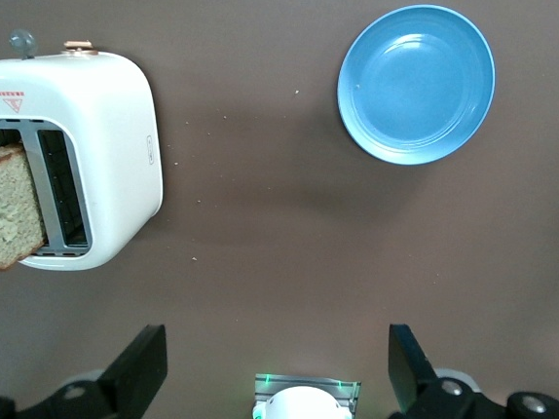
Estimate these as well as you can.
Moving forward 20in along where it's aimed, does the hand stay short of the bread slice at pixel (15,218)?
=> No
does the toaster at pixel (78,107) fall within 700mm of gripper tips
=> Yes
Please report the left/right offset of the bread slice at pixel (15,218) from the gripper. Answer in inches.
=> Should be 10.7in left.
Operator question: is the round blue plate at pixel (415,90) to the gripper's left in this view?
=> No
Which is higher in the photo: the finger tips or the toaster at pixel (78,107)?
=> In the photo, the toaster at pixel (78,107) appears higher than the finger tips.
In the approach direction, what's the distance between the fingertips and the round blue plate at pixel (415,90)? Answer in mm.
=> Approx. 346mm.
